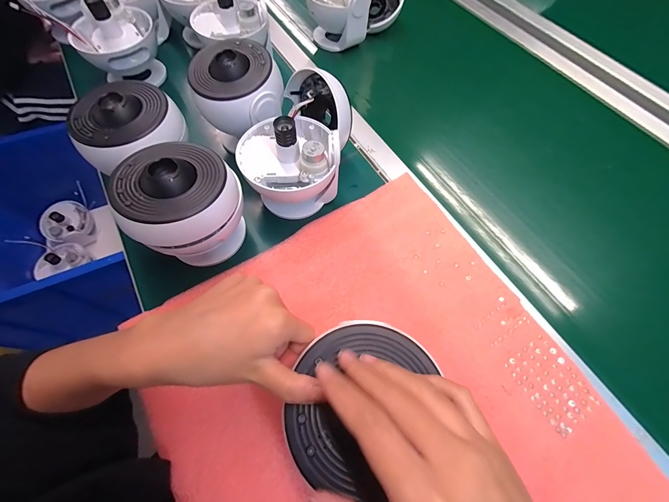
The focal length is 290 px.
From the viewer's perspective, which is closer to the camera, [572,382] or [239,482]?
[239,482]

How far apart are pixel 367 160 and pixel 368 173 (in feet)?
0.080

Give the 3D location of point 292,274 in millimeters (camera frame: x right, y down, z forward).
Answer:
(-49, 28, 345)

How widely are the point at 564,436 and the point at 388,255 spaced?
0.243 m

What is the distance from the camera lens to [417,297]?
33.7 centimetres

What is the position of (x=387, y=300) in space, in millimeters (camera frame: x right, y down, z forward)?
(60, 57, 333)

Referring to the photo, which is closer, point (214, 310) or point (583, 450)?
point (214, 310)

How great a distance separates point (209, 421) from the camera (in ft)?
0.913

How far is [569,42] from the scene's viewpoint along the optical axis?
2.065 feet

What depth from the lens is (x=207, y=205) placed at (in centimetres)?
26.9

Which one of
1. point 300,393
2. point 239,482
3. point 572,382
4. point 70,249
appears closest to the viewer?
point 300,393

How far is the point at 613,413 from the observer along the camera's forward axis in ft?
0.943

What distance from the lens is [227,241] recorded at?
353 mm

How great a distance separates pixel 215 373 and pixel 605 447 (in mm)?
355

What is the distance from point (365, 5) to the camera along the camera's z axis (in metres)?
0.496

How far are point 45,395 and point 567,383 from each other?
1.472 ft

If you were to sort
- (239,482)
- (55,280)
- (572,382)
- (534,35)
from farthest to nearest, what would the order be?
(534,35), (55,280), (572,382), (239,482)

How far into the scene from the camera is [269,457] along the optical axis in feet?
0.871

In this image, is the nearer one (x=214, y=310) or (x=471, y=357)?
(x=214, y=310)

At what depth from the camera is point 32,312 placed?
53.0cm

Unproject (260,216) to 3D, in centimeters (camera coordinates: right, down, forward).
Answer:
(-10.0, -4.7, 39.5)

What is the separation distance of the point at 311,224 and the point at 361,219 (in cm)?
6.6

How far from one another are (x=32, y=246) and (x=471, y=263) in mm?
1016
